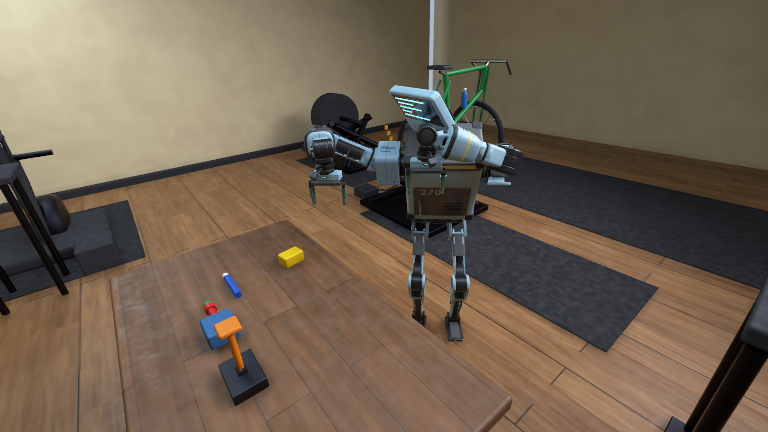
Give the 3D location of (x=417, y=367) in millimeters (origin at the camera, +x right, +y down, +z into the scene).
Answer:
(92, 418, 944)

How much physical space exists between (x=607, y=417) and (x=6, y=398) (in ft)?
9.981

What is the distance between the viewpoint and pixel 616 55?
512.4 centimetres

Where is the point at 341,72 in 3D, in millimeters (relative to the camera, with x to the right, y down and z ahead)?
(-781, -2636, 6287)

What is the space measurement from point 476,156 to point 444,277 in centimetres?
157.6

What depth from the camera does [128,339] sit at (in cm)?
108.1

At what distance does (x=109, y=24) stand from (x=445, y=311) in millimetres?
5151

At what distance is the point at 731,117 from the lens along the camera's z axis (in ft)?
14.372

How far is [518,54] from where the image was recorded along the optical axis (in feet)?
20.567

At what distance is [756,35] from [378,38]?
5291 millimetres

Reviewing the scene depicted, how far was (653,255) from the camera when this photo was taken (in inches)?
107.69

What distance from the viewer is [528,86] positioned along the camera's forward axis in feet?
20.688

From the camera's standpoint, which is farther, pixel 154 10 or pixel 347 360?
pixel 154 10

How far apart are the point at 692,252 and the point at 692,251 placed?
1.8cm

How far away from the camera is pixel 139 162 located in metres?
4.815

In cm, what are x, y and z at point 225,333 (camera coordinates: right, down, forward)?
(-38.0, 28.2, 82.0)

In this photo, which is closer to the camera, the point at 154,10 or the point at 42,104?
the point at 42,104

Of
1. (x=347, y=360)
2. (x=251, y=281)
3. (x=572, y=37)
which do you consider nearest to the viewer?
(x=347, y=360)

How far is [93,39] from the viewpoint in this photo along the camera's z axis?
4128 mm

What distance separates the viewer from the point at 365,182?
4.424m

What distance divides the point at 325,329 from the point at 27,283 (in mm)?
3103

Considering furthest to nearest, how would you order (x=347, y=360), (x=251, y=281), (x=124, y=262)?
(x=124, y=262) → (x=251, y=281) → (x=347, y=360)
